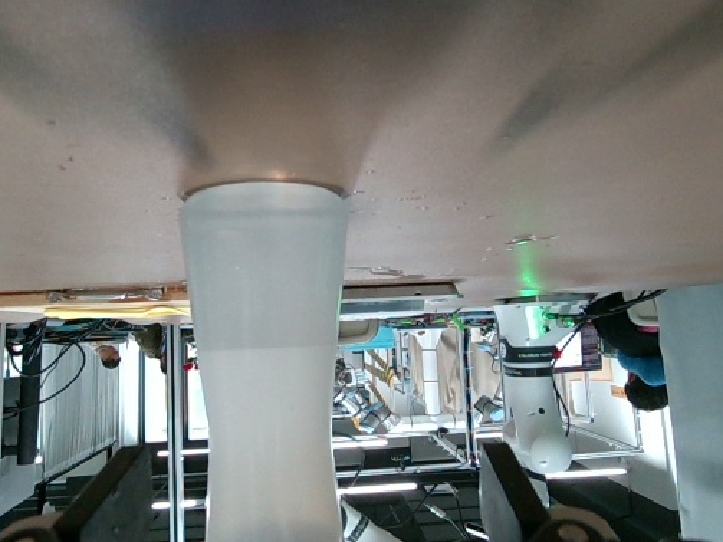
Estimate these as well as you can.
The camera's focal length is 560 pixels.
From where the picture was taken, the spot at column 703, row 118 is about 165 millimetres away.
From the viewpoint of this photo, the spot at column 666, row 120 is 165 millimetres away.
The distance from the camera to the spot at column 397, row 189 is 234 millimetres.
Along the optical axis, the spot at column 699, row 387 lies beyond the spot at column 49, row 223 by 1680 millimetres.
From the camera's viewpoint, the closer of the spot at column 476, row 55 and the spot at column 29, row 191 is the spot at column 476, row 55.
